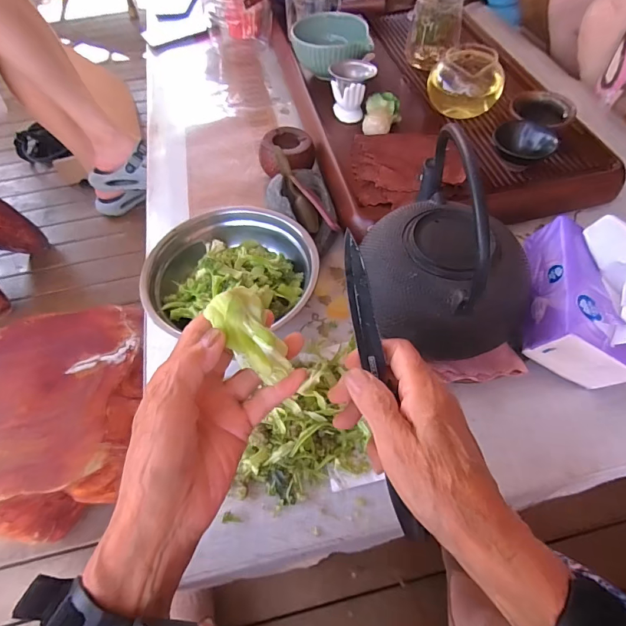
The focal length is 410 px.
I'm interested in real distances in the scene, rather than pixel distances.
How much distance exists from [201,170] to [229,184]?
0.194ft

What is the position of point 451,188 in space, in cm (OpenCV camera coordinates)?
(17.9, -16.1, 52.5)

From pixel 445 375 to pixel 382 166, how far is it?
301mm

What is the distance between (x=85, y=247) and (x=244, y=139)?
66.5 centimetres

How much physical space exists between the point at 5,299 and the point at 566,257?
1.102 meters

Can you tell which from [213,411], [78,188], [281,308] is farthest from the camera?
[78,188]

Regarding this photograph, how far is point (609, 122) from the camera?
0.684m

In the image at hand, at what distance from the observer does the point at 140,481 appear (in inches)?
8.61

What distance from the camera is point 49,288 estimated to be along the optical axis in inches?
41.19

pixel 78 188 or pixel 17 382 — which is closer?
pixel 17 382

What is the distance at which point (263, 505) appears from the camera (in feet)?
1.219

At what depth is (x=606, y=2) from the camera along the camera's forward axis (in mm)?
682

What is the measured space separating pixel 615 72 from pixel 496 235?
58.0 centimetres

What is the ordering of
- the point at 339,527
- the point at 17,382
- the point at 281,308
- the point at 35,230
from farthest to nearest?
the point at 35,230, the point at 17,382, the point at 281,308, the point at 339,527

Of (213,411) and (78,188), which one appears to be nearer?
(213,411)

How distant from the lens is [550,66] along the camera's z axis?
0.806 metres

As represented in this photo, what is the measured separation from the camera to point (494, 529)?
213 millimetres

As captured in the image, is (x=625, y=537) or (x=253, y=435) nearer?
(x=253, y=435)

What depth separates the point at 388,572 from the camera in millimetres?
656

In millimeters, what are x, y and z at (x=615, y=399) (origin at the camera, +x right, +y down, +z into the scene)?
(310, 89, 416)

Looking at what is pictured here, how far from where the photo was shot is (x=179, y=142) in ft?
2.260

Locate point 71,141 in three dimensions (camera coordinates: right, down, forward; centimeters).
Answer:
(-59.8, -42.3, 100.2)

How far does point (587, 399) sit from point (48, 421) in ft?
2.000
